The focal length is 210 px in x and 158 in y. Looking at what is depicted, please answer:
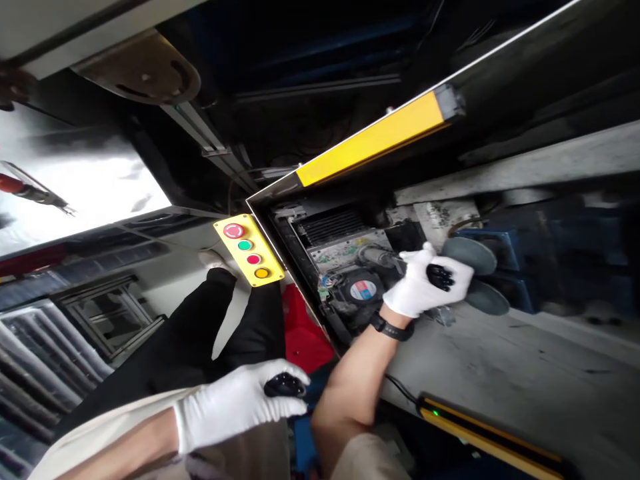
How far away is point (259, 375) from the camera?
254mm

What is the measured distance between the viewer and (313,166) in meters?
0.25

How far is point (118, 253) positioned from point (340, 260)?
97.3cm

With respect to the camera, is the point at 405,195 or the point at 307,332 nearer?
the point at 405,195

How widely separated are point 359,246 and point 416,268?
215 millimetres

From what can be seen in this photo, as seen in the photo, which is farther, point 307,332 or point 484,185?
point 307,332

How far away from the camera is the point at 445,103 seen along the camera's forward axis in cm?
15.5

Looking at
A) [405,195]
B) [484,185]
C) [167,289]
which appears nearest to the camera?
[484,185]

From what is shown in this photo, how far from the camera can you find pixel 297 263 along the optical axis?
53.4 cm

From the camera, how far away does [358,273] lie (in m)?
0.42

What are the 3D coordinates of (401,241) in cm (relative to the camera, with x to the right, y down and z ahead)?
(23.1, 0.4, 61.5)

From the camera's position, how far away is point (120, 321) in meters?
1.16

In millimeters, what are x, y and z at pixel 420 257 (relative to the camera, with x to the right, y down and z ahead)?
(139, 33, 300)

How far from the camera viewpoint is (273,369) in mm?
266

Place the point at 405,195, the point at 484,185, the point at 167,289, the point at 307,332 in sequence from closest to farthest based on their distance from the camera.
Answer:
the point at 484,185
the point at 405,195
the point at 307,332
the point at 167,289

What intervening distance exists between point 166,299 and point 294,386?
125.4 centimetres

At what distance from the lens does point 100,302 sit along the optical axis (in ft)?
3.79

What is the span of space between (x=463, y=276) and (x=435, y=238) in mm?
299

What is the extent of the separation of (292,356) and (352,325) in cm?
44.1

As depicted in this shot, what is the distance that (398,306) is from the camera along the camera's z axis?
1.057 ft

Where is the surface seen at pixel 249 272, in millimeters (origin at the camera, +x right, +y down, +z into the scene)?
(-142, 85, 407)

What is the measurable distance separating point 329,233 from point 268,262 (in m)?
0.20
